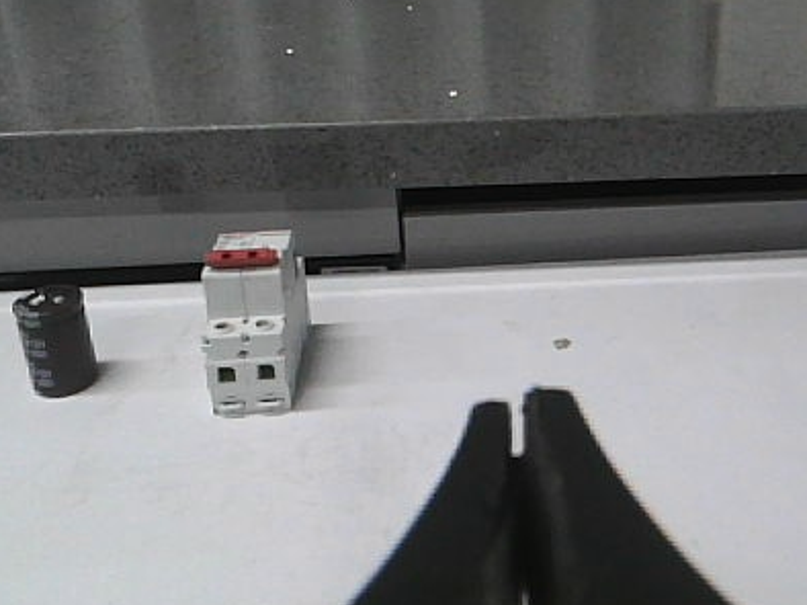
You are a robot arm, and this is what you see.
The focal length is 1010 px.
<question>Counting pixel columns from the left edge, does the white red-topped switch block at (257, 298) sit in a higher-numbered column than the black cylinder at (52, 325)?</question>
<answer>yes</answer>
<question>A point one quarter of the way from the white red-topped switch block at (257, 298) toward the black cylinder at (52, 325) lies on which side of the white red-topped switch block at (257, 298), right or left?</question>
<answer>left</answer>
